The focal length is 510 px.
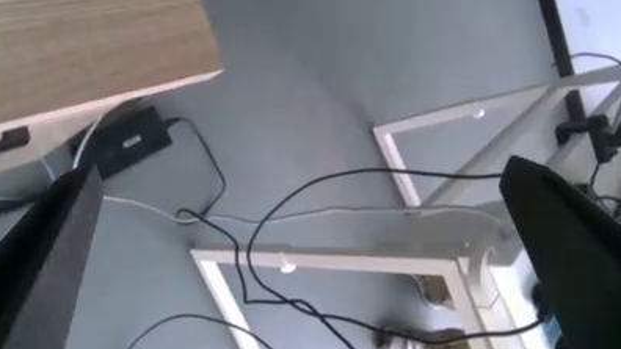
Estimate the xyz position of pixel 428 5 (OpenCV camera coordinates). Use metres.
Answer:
(0.436, -0.633, 2.002)

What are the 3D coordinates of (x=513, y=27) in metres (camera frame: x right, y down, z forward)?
(0.879, -0.642, 2.364)

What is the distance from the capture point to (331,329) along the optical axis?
1.417 m

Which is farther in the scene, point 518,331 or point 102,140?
point 102,140

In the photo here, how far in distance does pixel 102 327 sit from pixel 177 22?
2.853 ft

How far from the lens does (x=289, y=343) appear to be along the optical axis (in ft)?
4.423

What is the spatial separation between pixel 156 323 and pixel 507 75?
1820 millimetres

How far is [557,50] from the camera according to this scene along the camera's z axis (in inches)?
103.20

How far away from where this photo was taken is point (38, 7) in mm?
337

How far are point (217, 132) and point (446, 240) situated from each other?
81.0 cm

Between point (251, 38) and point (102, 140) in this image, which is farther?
point (251, 38)

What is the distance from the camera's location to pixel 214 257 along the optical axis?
3.738 feet

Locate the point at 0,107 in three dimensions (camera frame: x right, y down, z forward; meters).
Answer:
(-0.200, -0.044, 0.313)

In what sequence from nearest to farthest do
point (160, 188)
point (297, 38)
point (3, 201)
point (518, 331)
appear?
point (518, 331) → point (3, 201) → point (160, 188) → point (297, 38)

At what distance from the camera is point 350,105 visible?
1672 millimetres

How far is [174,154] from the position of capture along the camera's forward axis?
4.113ft

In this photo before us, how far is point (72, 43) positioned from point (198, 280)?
94.4 centimetres

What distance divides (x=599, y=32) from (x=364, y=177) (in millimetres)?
1578

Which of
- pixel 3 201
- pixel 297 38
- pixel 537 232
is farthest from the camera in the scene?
pixel 297 38

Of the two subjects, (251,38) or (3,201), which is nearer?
(3,201)

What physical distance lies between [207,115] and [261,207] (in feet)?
0.941

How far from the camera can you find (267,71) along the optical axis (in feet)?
4.903

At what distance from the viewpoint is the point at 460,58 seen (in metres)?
2.077
